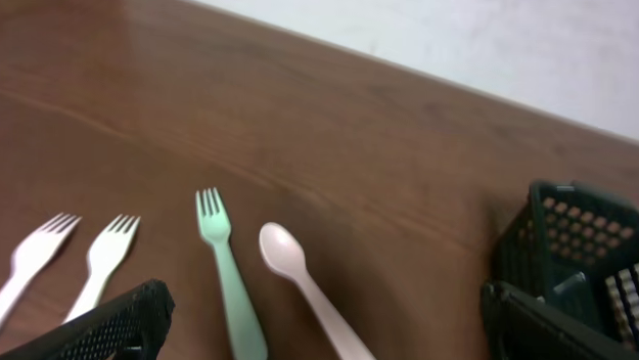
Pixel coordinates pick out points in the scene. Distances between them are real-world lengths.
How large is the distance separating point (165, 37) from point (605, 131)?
736 mm

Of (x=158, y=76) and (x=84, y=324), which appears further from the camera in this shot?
(x=158, y=76)

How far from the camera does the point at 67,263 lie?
257mm

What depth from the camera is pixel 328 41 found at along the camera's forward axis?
1.880ft

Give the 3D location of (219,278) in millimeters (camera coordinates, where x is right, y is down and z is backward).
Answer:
(-82, 81, -271)

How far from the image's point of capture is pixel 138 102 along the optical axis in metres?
0.395

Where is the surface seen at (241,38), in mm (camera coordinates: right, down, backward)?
(-127, -232, -543)

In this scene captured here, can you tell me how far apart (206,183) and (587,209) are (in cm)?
35.9

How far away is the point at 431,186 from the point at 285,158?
17.4 centimetres

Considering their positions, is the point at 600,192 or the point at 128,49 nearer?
the point at 600,192

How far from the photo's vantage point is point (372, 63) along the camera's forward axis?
0.563 m

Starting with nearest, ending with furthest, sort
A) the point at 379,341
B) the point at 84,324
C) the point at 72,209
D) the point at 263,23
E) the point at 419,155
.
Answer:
1. the point at 84,324
2. the point at 379,341
3. the point at 72,209
4. the point at 419,155
5. the point at 263,23

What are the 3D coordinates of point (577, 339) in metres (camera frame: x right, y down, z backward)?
(0.048, 0.030, -0.061)

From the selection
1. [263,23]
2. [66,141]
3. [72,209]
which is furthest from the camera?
[263,23]

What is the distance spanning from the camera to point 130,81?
0.420 metres

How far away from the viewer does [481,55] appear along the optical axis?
523mm

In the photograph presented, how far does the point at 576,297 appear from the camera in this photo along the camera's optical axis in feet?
1.037

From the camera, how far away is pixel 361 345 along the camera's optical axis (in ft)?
0.835

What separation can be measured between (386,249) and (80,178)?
0.978 ft

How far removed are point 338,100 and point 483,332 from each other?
13.01 inches

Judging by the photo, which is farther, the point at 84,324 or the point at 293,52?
the point at 293,52

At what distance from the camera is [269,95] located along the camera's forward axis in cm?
45.1

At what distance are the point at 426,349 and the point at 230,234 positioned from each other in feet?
0.626
